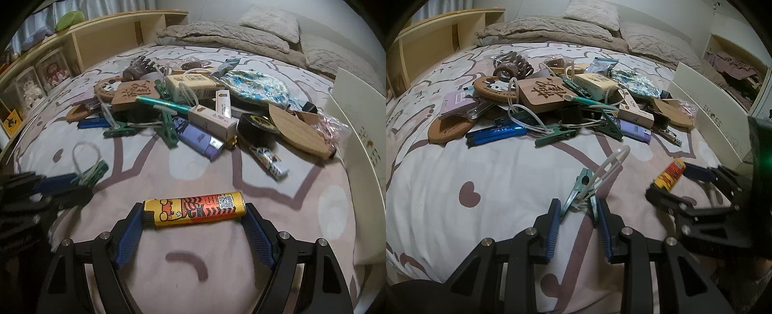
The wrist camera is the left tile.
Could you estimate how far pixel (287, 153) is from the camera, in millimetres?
Close to 146 millimetres.
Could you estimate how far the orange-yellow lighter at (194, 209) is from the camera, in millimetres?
Close to 103 millimetres.
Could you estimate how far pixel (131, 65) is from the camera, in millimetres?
Close to 261 millimetres.
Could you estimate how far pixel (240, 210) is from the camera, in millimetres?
Close to 102 millimetres.
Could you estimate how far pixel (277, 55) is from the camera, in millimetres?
Close to 519 millimetres.
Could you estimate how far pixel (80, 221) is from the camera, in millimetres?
Close to 102 millimetres.
